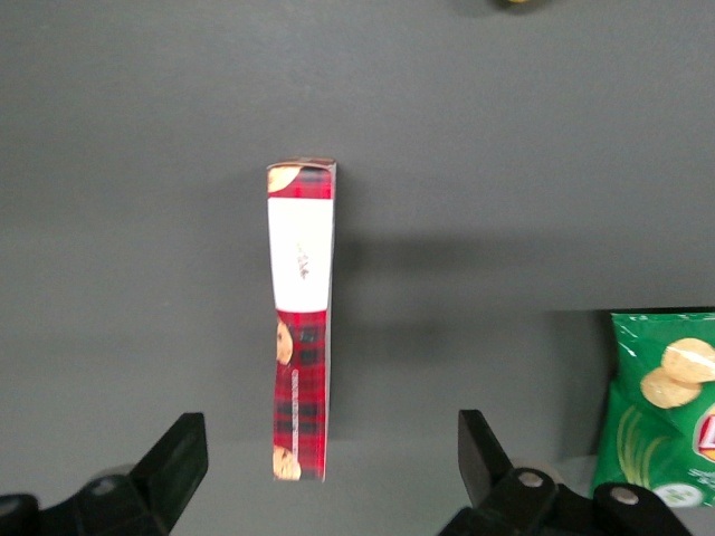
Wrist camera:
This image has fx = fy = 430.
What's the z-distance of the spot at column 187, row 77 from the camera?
About 32.9 centimetres
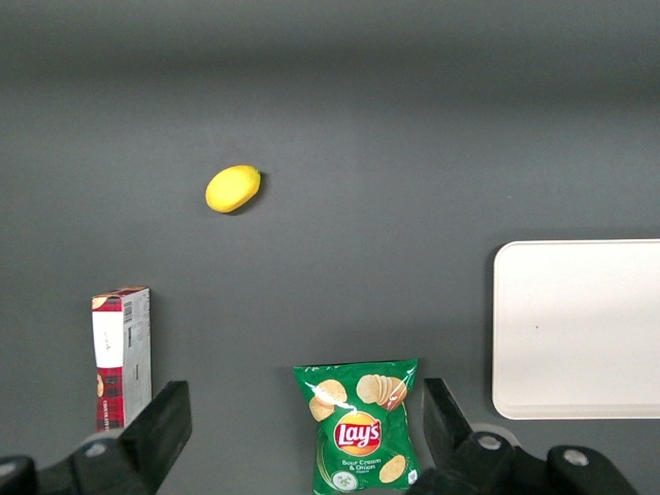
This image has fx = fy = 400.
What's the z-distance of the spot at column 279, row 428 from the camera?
About 60.3 centimetres
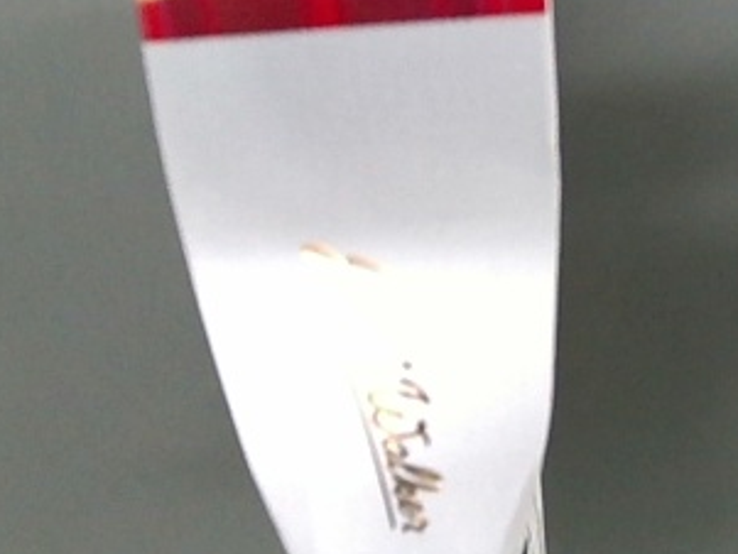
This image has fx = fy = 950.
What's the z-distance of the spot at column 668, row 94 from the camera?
About 22.9 centimetres
